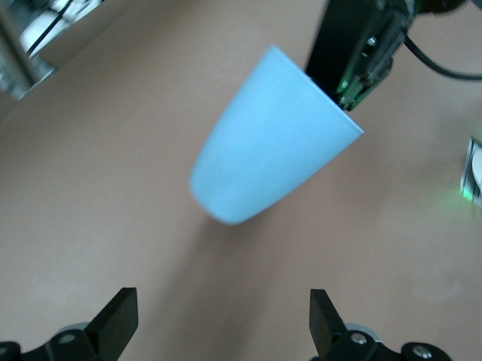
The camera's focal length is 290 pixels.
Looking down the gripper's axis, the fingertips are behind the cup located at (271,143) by 0.075 m.
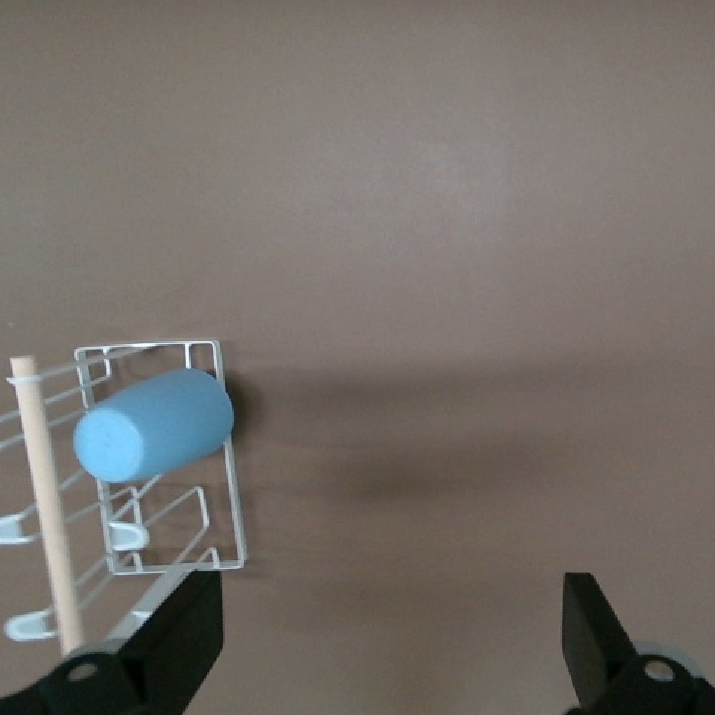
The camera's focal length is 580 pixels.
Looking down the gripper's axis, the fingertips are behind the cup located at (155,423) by 0.258 m.
